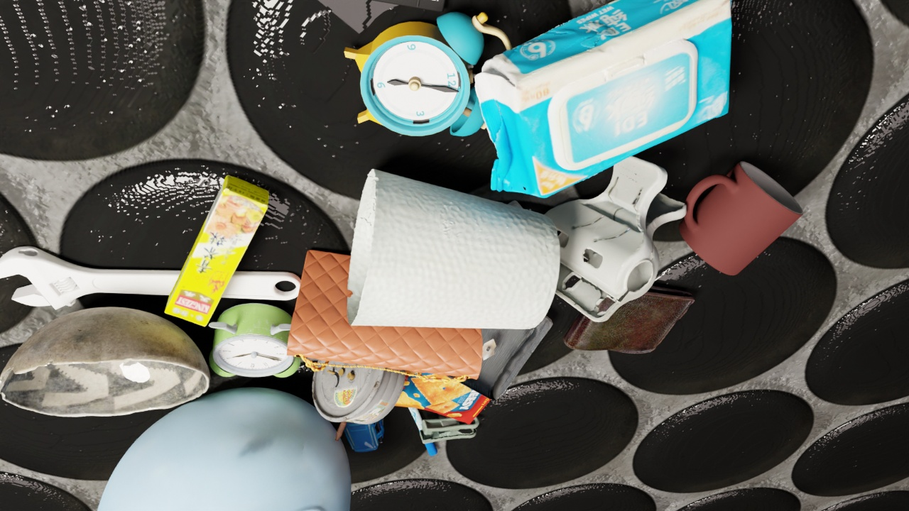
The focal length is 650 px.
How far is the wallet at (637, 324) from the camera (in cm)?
73.3
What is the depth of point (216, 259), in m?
0.577
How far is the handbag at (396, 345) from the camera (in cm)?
62.1
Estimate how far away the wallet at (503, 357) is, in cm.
70.8
